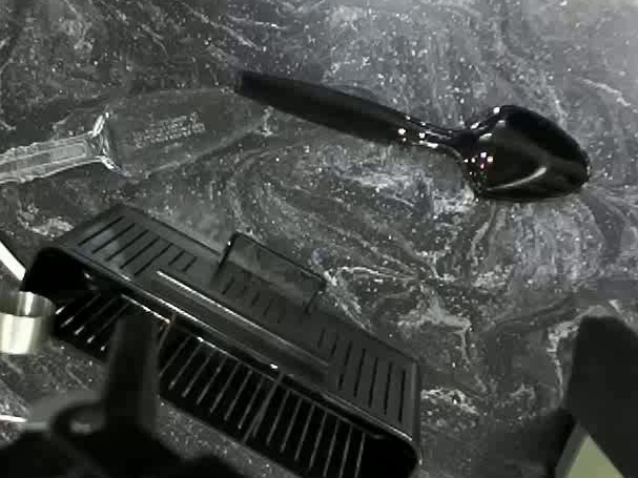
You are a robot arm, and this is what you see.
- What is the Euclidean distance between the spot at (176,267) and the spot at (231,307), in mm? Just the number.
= 54
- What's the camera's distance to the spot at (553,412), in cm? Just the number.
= 56.0
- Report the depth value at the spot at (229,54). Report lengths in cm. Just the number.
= 51.6
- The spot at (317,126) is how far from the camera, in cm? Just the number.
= 52.3
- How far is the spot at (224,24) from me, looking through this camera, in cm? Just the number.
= 51.1
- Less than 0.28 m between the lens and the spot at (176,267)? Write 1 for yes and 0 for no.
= 0
